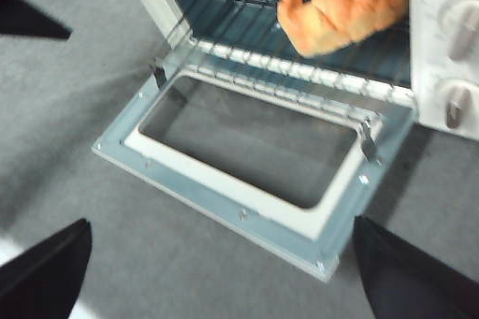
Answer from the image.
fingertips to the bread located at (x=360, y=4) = 270 millimeters
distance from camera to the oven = 440 millimeters
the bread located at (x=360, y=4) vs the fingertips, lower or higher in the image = higher
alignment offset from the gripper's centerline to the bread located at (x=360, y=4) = right by 109 millimeters; up by 44 millimeters
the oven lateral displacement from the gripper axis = right by 56 millimeters
